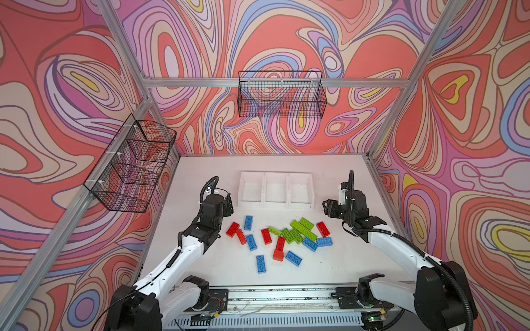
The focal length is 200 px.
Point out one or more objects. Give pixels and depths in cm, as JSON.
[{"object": "blue lego", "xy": [248, 220], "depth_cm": 94.3}, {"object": "blue lego", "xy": [252, 245], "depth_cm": 86.1}, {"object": "green lego left small", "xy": [278, 233], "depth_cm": 89.6}, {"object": "blue lego", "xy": [326, 241], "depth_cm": 87.7}, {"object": "green lego long", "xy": [308, 232], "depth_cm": 91.8}, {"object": "red lego", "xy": [279, 251], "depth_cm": 84.2}]
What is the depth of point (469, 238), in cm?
66.5
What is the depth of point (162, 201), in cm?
107.7
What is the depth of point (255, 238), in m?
0.901
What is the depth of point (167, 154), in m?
0.804
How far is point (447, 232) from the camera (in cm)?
74.9
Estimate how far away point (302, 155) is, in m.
1.275
